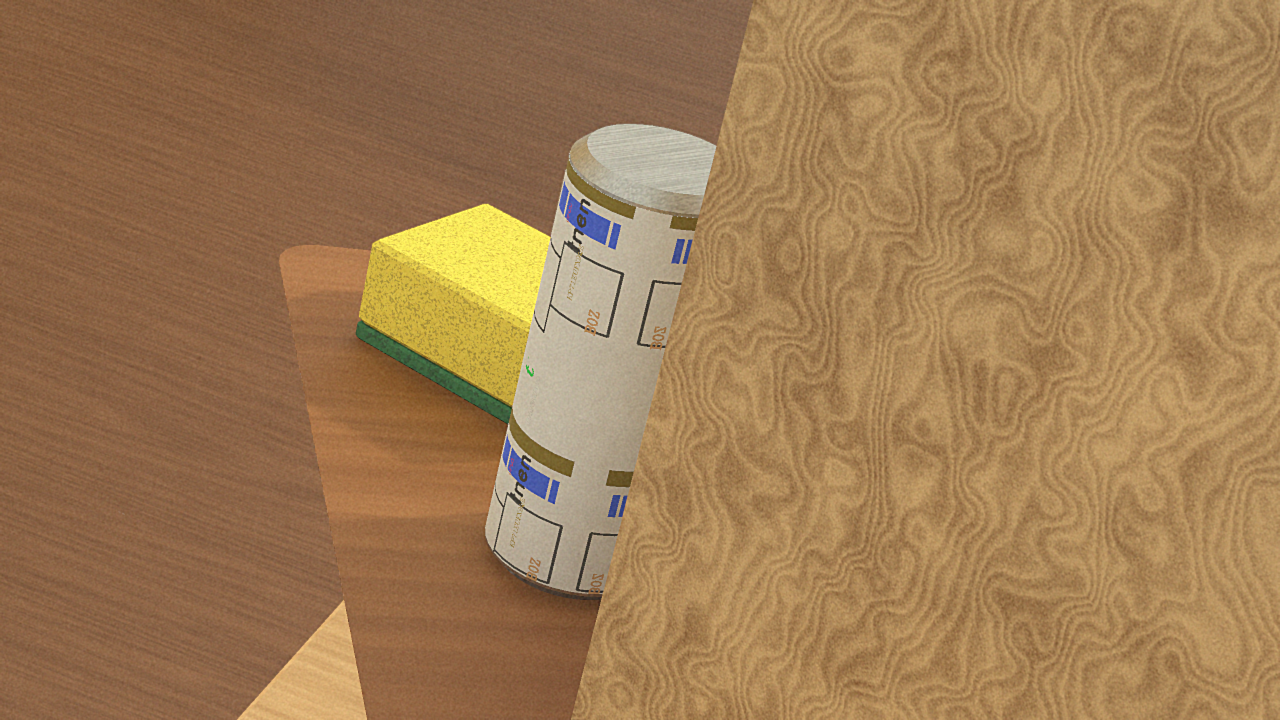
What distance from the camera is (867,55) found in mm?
529

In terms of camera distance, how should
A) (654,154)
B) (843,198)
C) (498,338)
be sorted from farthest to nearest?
(498,338) → (654,154) → (843,198)

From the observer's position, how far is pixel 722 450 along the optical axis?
580mm

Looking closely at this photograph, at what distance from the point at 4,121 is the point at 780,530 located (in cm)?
224.9

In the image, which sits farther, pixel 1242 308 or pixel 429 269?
pixel 429 269

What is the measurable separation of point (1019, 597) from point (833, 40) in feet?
0.400

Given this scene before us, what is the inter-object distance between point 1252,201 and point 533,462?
31.1 centimetres

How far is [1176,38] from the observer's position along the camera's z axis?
472 mm

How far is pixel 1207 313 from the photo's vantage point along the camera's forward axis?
47.7 cm

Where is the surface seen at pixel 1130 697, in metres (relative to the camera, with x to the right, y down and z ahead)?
(0.097, 0.067, 0.506)

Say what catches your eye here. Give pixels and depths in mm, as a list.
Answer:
- can [595,353]: 713 mm

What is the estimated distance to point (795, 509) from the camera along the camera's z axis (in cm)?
56.6

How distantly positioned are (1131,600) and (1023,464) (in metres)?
0.035

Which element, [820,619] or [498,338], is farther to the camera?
[498,338]

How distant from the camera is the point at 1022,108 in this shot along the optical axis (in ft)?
1.644

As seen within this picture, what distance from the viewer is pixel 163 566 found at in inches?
79.96

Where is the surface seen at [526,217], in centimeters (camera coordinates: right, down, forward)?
(-12.3, -15.4, 276.4)

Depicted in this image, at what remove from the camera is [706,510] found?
0.588 meters
